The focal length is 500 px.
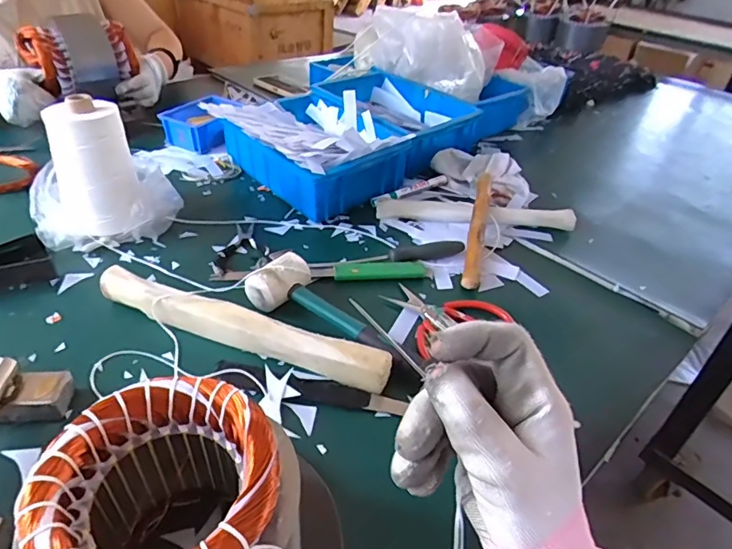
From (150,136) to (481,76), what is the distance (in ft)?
2.105

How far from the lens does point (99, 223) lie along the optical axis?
2.113ft

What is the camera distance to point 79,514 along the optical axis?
0.901 feet

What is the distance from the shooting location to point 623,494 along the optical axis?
3.890 ft

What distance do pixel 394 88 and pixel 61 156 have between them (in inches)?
23.57

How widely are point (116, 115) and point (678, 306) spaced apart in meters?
0.740

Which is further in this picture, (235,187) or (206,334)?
(235,187)

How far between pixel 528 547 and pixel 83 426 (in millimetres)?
245

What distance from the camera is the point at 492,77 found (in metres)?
0.989

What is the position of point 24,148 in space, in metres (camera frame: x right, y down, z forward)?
(-0.596, -0.219, 0.867)

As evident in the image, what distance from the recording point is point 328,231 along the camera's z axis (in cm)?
70.8

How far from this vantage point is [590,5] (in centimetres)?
124.7

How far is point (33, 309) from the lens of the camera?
55.7cm

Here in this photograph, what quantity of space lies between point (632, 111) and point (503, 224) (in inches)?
31.12

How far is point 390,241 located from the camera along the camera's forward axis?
2.314 ft

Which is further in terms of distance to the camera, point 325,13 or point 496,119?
point 325,13

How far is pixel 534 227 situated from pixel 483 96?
40.1 centimetres

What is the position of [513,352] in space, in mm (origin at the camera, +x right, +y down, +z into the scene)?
(70, 37, 235)

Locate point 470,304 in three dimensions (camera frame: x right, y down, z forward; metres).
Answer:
(0.125, 0.036, 0.595)

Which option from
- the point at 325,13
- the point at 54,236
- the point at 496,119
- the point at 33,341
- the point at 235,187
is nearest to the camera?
the point at 33,341

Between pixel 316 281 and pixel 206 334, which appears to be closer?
pixel 206 334

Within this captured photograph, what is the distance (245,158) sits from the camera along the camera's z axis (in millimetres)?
802

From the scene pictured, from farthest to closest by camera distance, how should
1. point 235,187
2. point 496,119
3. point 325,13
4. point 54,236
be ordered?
point 325,13 → point 496,119 → point 235,187 → point 54,236
